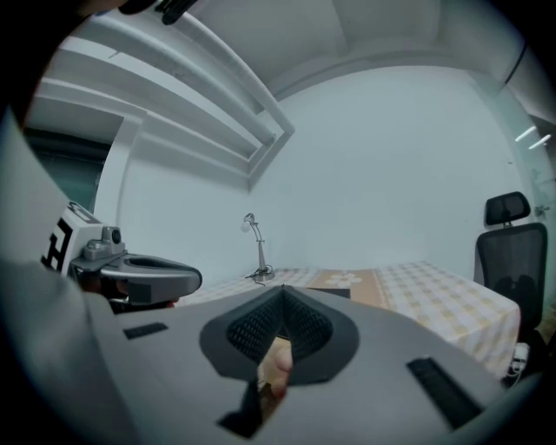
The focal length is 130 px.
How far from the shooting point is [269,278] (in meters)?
0.77

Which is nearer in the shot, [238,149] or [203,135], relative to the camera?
[203,135]

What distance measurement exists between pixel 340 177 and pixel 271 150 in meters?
0.67

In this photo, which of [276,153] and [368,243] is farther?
[276,153]

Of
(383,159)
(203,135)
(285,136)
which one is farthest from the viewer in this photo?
(285,136)

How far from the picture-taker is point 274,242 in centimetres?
101.5

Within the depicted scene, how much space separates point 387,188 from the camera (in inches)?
25.48

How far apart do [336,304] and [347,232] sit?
783mm

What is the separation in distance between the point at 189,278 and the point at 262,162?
1186mm

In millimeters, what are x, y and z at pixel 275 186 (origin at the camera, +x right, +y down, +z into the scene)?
(-56, -288, 1042)

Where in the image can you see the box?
(333, 293)

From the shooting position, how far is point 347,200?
2.510ft

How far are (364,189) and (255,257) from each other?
0.98 m

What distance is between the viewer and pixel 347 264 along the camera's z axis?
74.0 centimetres

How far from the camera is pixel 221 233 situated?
34.38 inches

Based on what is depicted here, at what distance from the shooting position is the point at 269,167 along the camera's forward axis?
1.09m

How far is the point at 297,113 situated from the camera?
0.98 meters

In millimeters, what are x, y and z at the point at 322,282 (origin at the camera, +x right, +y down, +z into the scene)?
(205, 310, 619)
